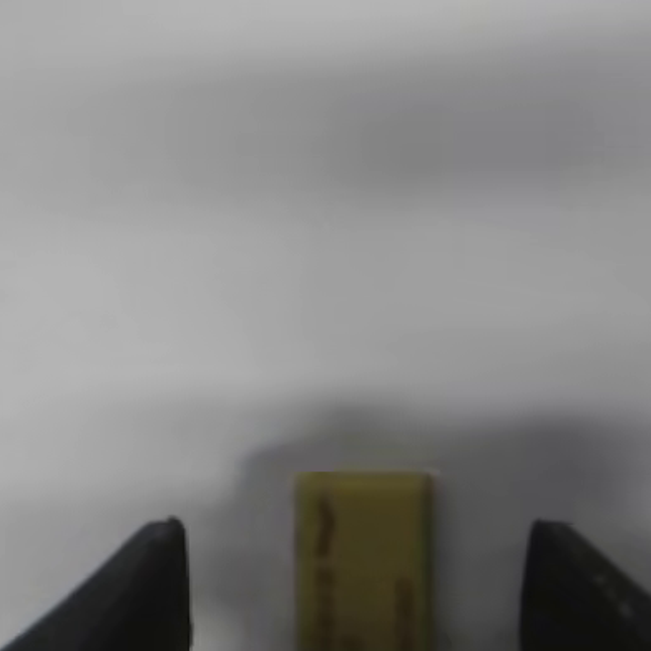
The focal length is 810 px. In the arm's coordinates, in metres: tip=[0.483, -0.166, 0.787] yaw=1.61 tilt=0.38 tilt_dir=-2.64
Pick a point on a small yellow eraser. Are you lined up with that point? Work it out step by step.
Small yellow eraser: pixel (364, 573)
Where the gripper would land: (360, 557)
Error right in the picture ~ 0.000 m
Error up in the picture ~ -0.003 m
Picture right, in the arm's axes = (cos(yaw), sin(yaw)) = (cos(1.61), sin(1.61)) = (-0.039, 0.999)
Picture up, in the arm's axes = (-sin(yaw), cos(yaw)) = (-0.999, -0.039)
Move = error right * picture right + error up * picture up = 0.000 * (-0.039, 0.999) + (-0.003) * (-0.999, -0.039) = (0.003, 0.000) m
Goal = tip + move = (0.483, -0.166) + (0.003, 0.000) = (0.486, -0.166) m
Distance to move = sqrt(0.003**2 + 0.000**2) = 0.003 m
Lined up (within 0.02 m)? 0.003 < 0.02, so yes
